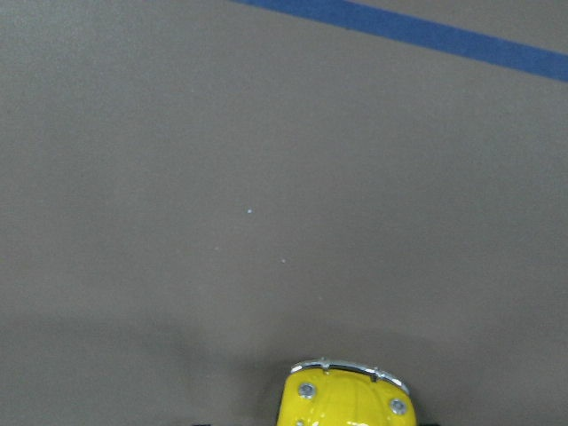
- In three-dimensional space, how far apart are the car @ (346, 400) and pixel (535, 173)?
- about 111mm
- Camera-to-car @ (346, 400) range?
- about 141mm
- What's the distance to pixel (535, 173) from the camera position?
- about 157mm
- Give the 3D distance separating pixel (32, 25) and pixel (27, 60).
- about 13mm
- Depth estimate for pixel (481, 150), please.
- about 157mm
